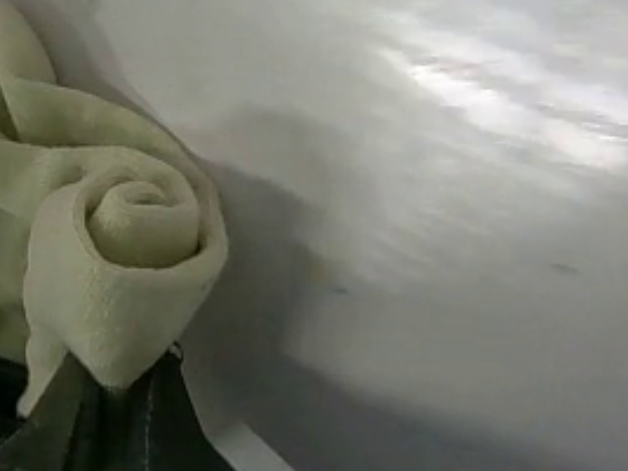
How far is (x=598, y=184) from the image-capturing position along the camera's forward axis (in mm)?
102

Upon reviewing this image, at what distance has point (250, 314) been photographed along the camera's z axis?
0.140m

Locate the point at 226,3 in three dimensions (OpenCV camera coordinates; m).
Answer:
(-0.012, -0.032, 0.127)

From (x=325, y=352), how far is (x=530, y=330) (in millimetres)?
32

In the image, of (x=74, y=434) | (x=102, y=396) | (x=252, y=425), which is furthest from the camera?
(x=252, y=425)

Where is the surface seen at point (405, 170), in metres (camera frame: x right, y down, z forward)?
(0.011, -0.008, 0.116)

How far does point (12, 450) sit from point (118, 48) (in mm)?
70

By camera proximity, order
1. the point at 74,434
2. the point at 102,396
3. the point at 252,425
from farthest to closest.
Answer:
the point at 252,425, the point at 102,396, the point at 74,434

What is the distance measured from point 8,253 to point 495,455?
0.088 m

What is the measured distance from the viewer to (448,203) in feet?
0.373

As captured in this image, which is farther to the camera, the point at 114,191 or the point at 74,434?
the point at 114,191

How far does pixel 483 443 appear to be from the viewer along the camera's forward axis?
0.120m

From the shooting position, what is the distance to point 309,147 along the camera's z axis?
0.124 meters

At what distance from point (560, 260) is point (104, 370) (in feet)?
0.201

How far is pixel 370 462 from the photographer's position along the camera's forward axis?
0.133 metres

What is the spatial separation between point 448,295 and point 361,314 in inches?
0.56

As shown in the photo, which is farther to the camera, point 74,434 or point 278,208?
point 278,208

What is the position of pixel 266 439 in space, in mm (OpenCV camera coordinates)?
(-8, 32, 145)

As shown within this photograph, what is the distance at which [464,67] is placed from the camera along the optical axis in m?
0.107

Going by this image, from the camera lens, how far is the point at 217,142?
0.442 feet

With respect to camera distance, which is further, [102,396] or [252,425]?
[252,425]

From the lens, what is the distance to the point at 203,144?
5.39 inches
